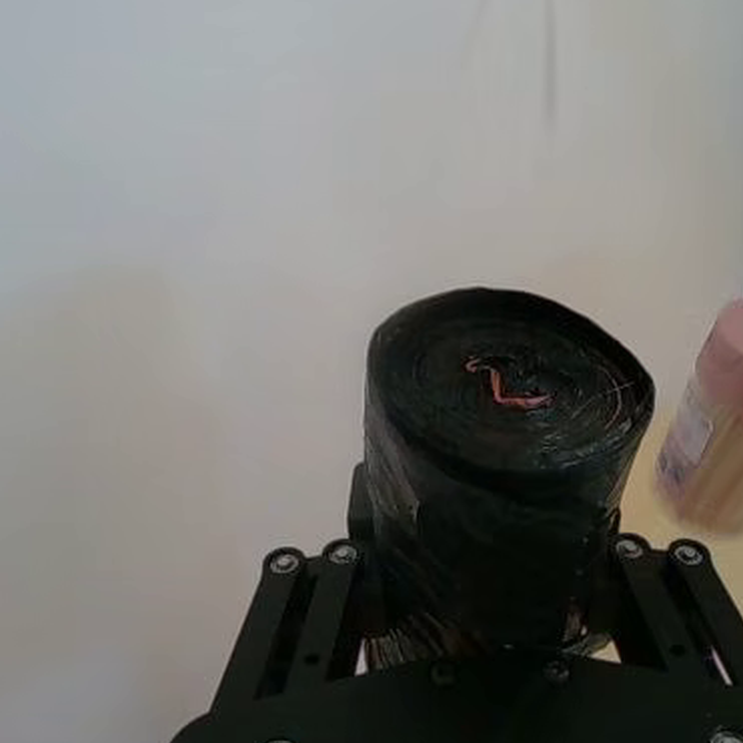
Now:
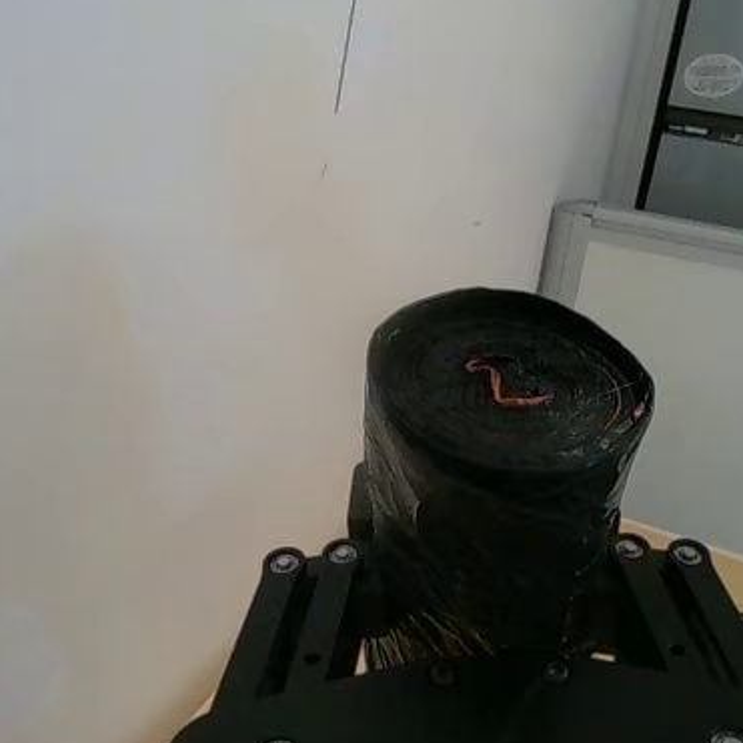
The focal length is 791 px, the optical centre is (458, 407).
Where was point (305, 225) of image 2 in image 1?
[537, 226]
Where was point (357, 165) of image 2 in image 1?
[573, 165]
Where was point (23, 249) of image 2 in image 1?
[355, 301]
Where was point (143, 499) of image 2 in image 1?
hidden
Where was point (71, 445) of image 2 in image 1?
hidden
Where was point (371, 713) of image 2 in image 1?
on the gripper
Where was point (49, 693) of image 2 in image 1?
hidden
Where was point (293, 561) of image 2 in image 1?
on the gripper
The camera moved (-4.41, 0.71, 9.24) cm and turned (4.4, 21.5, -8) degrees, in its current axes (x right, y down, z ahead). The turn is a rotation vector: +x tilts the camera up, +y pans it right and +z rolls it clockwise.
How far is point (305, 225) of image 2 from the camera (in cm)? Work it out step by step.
Match in image 1: (537, 226)
Lens distortion: small
Corrected for the turn = (537, 226) rotated by (-4.4, -21.5, 8) degrees = (257, 277)
Shift in y = 277 − 225 = 52 px
Pixels from centre = 277 − 407 = -130 px
Depth = (focal length × move down − pixels from centre × move ahead) ÷ shift = (791 × 0.71 − (-130) × 9.24) ÷ 52 = (561.61 − (-1201.2)) ÷ 52 = 1762.81 ÷ 52 = 33.9 cm
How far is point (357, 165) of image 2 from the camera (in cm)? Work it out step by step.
Match in image 1: (573, 165)
Lens distortion: small
Corrected for the turn = (573, 165) rotated by (-4.4, -21.5, 8) degrees = (302, 226)
Shift in y = 226 − 165 = 61 px
Pixels from centre = 226 − 407 = -181 px
Depth = (focal length × move down − pixels from centre × move ahead) ÷ shift = (791 × 0.71 − (-181) × 9.24) ÷ 61 = (561.61 − (-1672.44)) ÷ 61 = 2234.05 ÷ 61 = 36.6 cm
